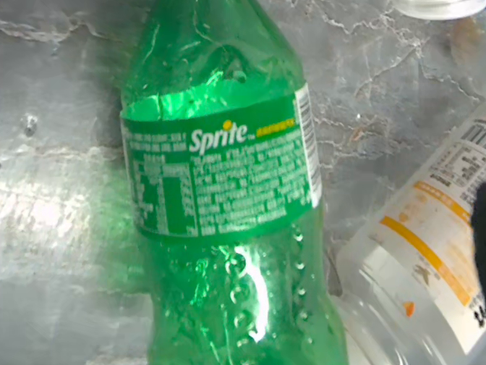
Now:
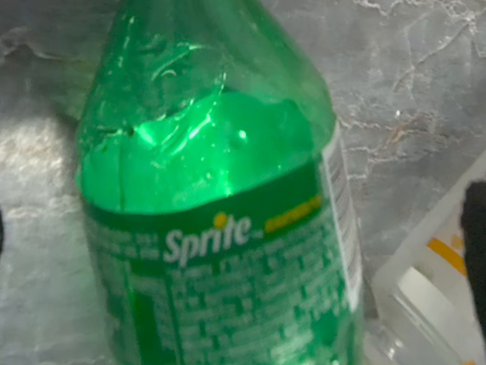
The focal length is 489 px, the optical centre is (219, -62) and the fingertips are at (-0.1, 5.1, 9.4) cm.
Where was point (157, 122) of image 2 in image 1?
[180, 82]
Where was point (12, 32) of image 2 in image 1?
[77, 14]
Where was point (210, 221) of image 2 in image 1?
[220, 125]
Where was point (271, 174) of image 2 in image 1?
[262, 99]
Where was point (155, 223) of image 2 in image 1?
[184, 125]
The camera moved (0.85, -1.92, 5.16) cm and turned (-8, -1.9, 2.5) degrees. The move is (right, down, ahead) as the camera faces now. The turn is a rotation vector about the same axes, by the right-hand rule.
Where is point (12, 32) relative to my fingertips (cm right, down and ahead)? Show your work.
In image 1: (77, 14)
Lens distortion: small
With the camera's turn undone = (77, 14) rotated by (8, 1.9, -2.5) degrees = (98, -50)
Shift in x = 98 - 12 = 86 px
Pixels from centre = 98 - 219 = -121 px
Depth = (focal length * move right - pixels from centre * move ahead) / shift = (489 * 0.85 - (-121) * 5.16) / 86 = (415.65 - (-624.36)) / 86 = 1040.01 / 86 = 12.1 cm
Right of the camera = (x - centre x) * depth / focal length = (12 - 219) * 12.1 / 489 = -5.1 cm
Down from the camera = (y - centre y) * depth / focal length = (32 - (-62)) * 12.1 / 489 = 2.3 cm
From the fingertips = (right, down, depth) - fingertips = (-5.1, 2.3, 12.1) - (-0.1, 5.1, 9.4) = (-5.0, -2.8, 2.7) cm
Between the fingers? no
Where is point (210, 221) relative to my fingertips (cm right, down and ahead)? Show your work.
In image 1: (220, 125)
Lens distortion: small
With the camera's turn undone = (220, 125) rotated by (8, 1.9, -2.5) degrees = (242, 50)
Shift in y = 50 - 221 = -171 px
Pixels from centre = 50 - (-62) = 112 px
Depth = (focal length * move down - pixels from centre * move ahead) / shift = (489 * (-1.92) - 112 * 5.16) / (-171) = (-938.88 - 577.92) / (-171) = -1516.8 / (-171) = 8.9 cm
Right of the camera ~ -0.2 cm
Down from the camera ~ 4.8 cm
From the fingertips = (right, down, depth) - fingertips = (-0.2, 4.8, 8.9) - (-0.1, 5.1, 9.4) = (-0.1, -0.3, -0.5) cm
Between the fingers? yes
